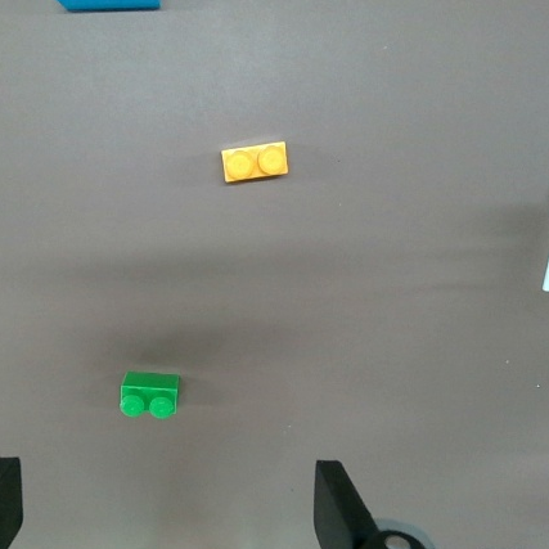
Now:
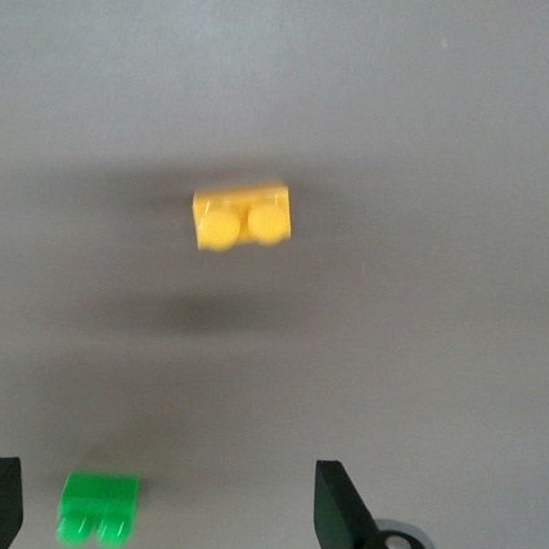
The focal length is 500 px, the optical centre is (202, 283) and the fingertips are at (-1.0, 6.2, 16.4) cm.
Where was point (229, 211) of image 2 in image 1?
[245, 154]
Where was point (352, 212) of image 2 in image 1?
[331, 160]
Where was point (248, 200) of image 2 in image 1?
[258, 149]
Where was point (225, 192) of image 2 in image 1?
[243, 146]
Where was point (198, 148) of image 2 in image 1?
[224, 119]
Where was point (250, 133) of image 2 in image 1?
[259, 107]
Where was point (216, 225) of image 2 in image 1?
[237, 163]
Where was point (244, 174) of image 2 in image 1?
[256, 135]
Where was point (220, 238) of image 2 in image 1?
[239, 172]
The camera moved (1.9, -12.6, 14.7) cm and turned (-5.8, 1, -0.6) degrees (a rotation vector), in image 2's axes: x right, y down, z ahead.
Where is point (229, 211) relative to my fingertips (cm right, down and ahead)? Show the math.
In image 1: (245, 154)
Lens distortion: small
Without the rotation = (245, 154) rotated by (5.8, -1, 0.6) degrees = (239, 99)
Parallax in y = 99 − 211 = -112 px
Pixels from centre = 99 − 283 = -184 px
Depth = (focal length × move down − pixels from centre × move ahead) / parallax = (500 × (-12.6) − (-184) × 14.7) / (-112) = (-6300 − (-2704.8)) / (-112) = -3595.2 / (-112) = 32.1 cm
Right of the camera = (x − centre x) × depth / focal length = (229 − 202) × 32.1 / 500 = 1.7 cm
Down from the camera = (y − centre y) × depth / focal length = (211 − 283) × 32.1 / 500 = -4.6 cm
Offset = (right, down, depth) − fingertips = (1.7, -4.6, 32.1) − (-1.0, 6.2, 16.4) = (2.7, -10.8, 15.7) cm
Would the fingertips close on that exact spot? no
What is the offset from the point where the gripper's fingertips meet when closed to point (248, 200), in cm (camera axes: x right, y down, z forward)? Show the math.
In image 1: (258, 149)
Lens distortion: small
Without the rotation = (258, 149) rotated by (5.8, -1, 0.6) degrees = (253, 94)
Parallax in y = 94 − 200 = -106 px
Pixels from centre = 94 − 283 = -189 px
Depth = (focal length × move down − pixels from centre × move ahead) / parallax = (500 × (-12.6) − (-189) × 14.7) / (-106) = (-6300 − (-2778.3)) / (-106) = -3521.7 / (-106) = 33.2 cm
Right of the camera = (x − centre x) × depth / focal length = (248 − 202) × 33.2 / 500 = 3.1 cm
Down from the camera = (y − centre y) × depth / focal length = (200 − 283) × 33.2 / 500 = -5.5 cm
Offset = (right, down, depth) − fingertips = (3.1, -5.5, 33.2) − (-1.0, 6.2, 16.4) = (4.1, -11.7, 16.8) cm
Would the fingertips close on that exact spot? no
